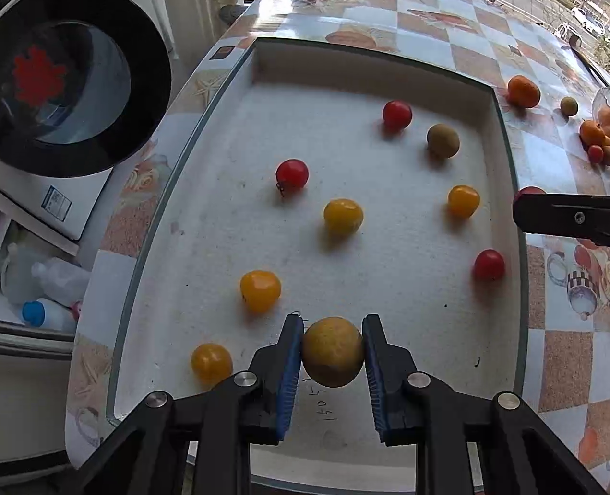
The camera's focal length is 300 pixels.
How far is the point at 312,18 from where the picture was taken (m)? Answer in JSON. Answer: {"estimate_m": 0.272}
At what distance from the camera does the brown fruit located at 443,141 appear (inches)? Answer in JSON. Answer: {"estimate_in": 7.1}
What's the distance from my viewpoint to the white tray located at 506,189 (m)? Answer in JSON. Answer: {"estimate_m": 0.164}
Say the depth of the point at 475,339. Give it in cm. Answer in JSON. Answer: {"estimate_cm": 15.2}
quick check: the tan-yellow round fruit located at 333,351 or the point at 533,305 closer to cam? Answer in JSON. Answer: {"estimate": "tan-yellow round fruit located at 333,351"}
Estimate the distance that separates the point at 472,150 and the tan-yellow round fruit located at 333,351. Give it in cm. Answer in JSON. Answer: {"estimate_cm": 19.6}
